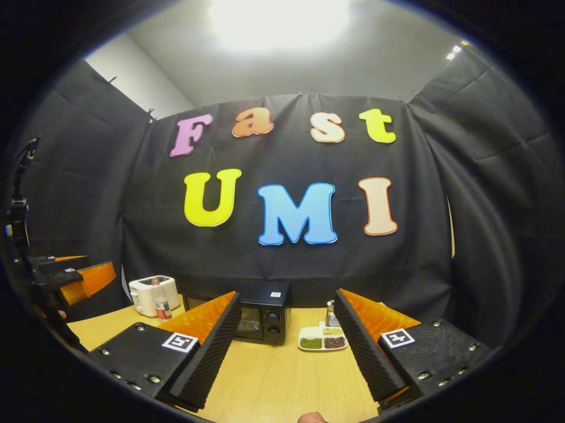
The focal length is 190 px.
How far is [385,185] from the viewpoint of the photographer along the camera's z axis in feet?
2.551

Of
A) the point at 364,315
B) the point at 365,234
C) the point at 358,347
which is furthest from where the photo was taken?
the point at 365,234

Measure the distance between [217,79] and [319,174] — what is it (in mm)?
2153

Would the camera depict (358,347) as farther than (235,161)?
No

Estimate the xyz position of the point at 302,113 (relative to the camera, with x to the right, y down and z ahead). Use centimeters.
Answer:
(11.0, -61.5, 91.0)

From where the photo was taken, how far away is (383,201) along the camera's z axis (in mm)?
767

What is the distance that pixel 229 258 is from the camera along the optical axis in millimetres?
821

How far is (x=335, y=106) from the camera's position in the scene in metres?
0.906

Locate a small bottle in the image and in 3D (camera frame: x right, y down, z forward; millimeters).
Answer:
[160,306], at (-434, 377, 481)

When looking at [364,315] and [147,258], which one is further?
[147,258]

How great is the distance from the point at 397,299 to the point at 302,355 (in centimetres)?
57.7

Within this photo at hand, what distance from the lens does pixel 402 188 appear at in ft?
2.514

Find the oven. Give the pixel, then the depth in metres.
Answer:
[259, 320], 0.455 metres

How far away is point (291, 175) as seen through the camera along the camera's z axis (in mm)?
840

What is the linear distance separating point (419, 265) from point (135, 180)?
1.769m

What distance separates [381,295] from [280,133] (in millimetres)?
1025

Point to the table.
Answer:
(282,382)

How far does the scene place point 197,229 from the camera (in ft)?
2.831

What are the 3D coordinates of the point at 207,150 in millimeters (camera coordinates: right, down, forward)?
(-414, -383, 936)

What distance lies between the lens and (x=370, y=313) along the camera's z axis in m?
0.094
